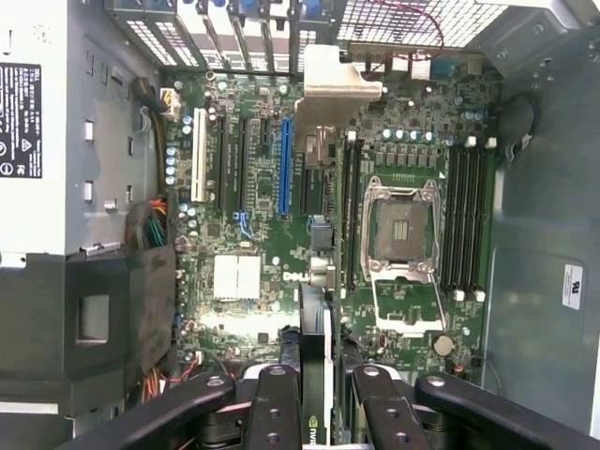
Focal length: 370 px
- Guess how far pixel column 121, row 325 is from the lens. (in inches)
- Maybe 9.6 inches.
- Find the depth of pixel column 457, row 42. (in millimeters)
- Roughly 310 millimeters.
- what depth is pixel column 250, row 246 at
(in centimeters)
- Estimated at 36.0 centimeters.
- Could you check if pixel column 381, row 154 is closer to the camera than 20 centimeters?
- nope
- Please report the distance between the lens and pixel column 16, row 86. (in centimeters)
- Maybe 20.7 centimeters.
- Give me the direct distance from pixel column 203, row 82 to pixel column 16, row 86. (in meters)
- approx 0.171 meters
